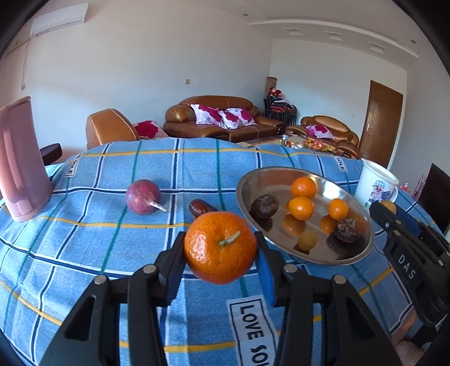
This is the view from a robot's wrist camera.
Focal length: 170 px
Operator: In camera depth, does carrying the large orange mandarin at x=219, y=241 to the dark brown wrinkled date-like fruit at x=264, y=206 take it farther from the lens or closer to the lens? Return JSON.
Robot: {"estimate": "farther"}
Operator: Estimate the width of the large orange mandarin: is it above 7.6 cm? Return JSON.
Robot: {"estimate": false}
